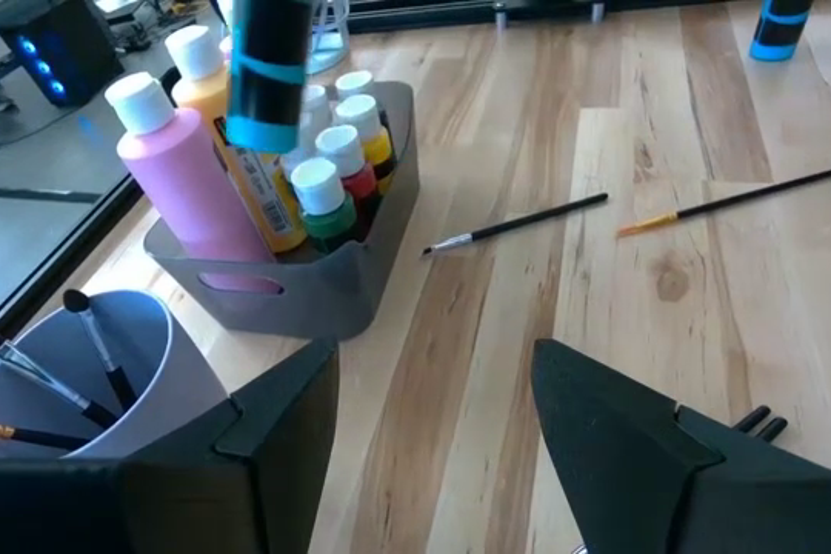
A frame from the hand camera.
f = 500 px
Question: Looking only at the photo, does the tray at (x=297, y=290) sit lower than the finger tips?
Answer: No

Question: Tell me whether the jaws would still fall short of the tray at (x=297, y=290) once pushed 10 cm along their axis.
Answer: Yes

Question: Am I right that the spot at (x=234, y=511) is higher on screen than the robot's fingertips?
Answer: No

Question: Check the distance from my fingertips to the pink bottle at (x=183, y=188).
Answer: 22.0 cm

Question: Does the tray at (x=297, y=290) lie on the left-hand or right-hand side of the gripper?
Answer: Left

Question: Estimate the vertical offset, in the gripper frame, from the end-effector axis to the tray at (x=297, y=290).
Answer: 4.7 cm down

